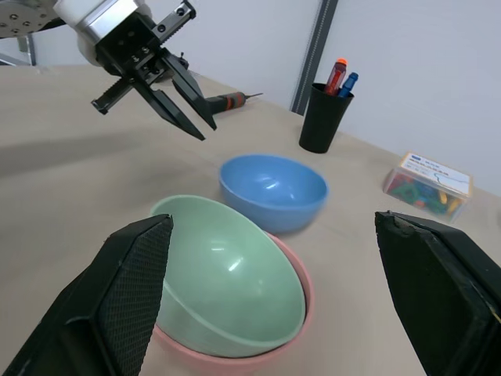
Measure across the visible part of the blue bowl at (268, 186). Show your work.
True size ≈ 12.3 cm
Edge pixels: (230, 160), (314, 217)
Apparent size = sqrt((314 - 230)^2 + (217 - 160)^2) = 102 px
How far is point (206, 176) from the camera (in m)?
0.448
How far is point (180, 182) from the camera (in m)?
0.419
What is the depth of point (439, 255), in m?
0.067
